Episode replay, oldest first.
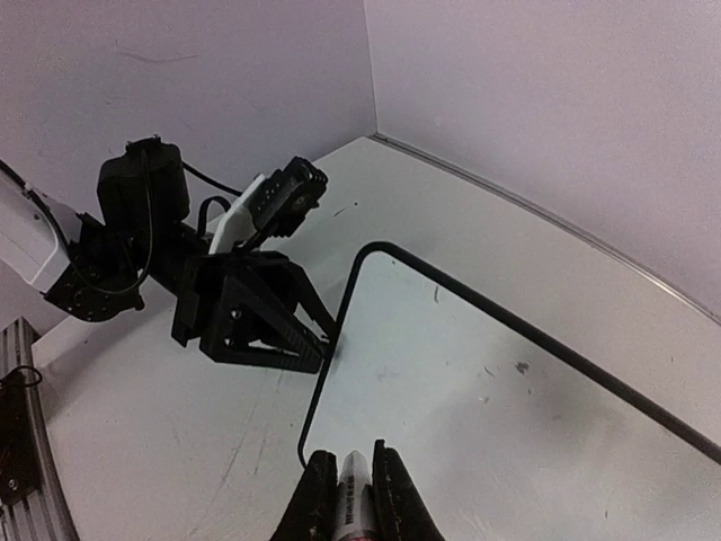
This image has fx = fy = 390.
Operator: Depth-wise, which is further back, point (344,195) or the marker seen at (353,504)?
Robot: point (344,195)
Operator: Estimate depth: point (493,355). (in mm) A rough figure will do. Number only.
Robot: 187
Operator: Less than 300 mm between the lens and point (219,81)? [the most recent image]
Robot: No.
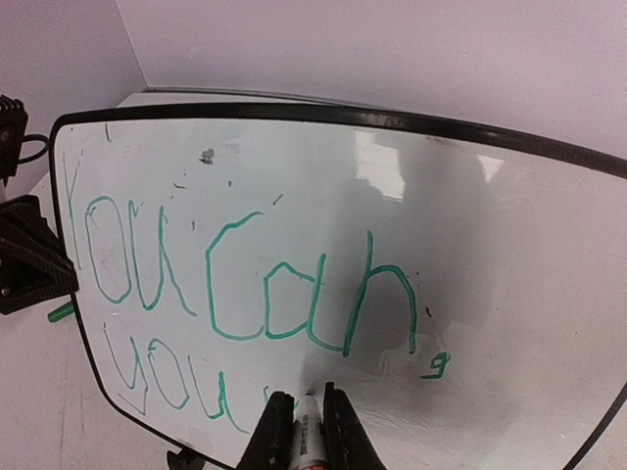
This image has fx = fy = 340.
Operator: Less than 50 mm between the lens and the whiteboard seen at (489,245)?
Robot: No.
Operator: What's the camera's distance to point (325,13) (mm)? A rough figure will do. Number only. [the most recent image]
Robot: 391
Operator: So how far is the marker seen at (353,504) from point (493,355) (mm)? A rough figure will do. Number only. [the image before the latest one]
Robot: 137
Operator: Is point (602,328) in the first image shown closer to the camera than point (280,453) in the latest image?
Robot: No.
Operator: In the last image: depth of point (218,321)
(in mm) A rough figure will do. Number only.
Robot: 137
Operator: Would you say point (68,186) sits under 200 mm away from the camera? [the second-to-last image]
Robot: No.
